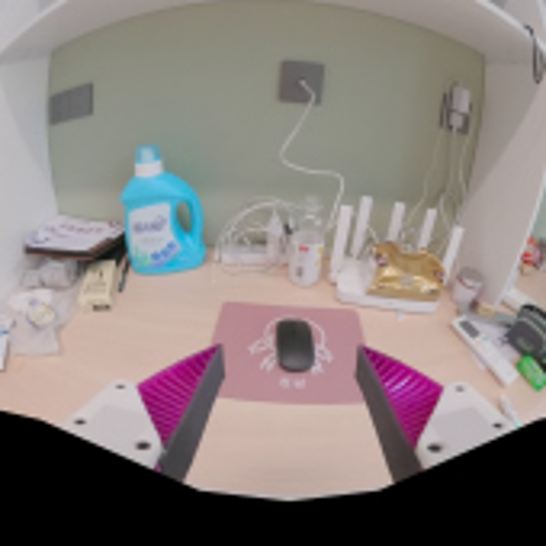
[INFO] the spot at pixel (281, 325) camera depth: 47 cm.
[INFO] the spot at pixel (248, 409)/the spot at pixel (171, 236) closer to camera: The spot at pixel (248, 409).
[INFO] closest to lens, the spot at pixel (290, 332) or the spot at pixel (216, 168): The spot at pixel (290, 332).
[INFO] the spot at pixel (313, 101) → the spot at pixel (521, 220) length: 52 cm.
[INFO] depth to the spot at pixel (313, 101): 51 cm.
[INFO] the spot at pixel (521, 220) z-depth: 39 cm.
